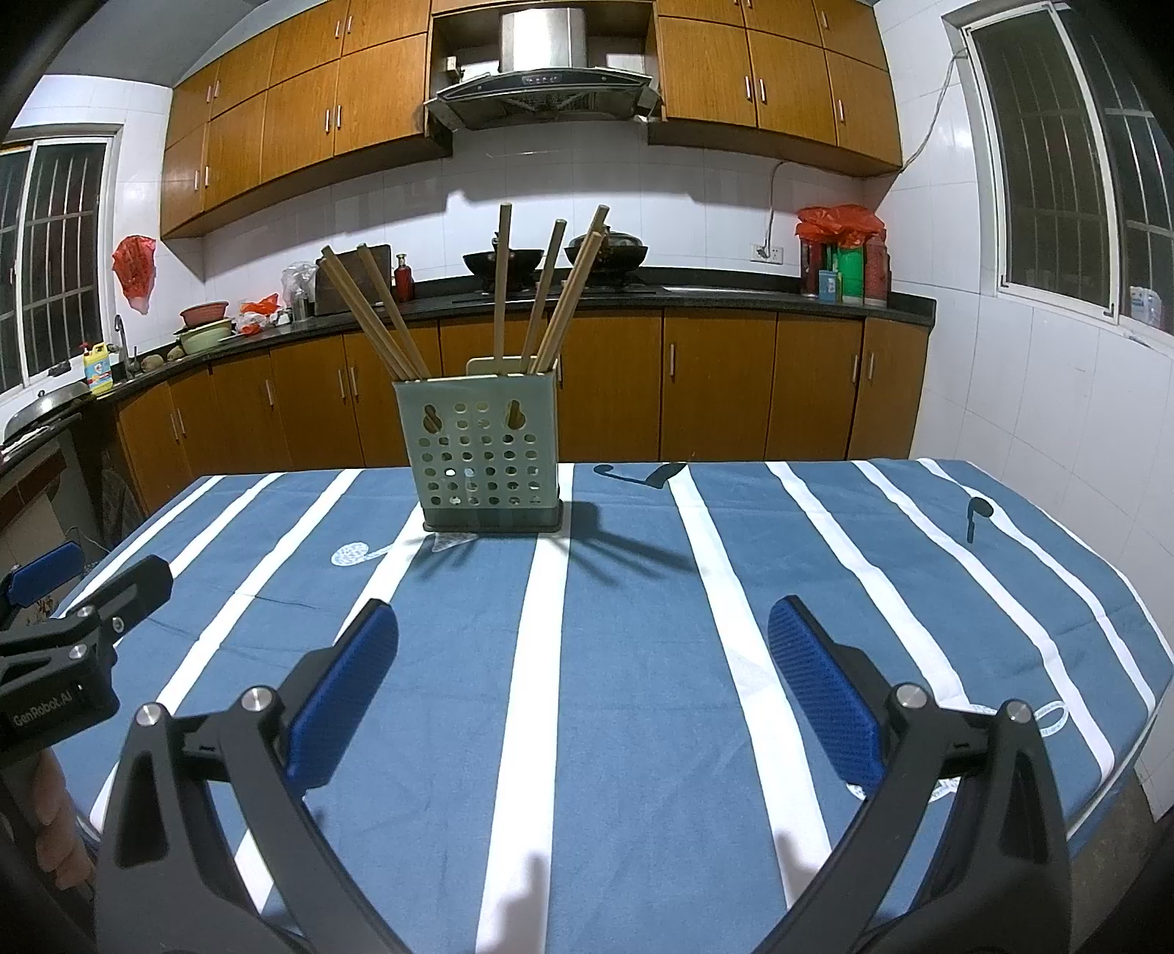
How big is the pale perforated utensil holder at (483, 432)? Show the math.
True span ≈ 15.6 cm
Opposite edges: (473, 359), (481, 532)
Span in the image = √((481 − 473)² + (532 − 359)²) = 173 px
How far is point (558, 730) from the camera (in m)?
0.214
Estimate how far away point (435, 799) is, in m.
0.170
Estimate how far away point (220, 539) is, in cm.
36.8
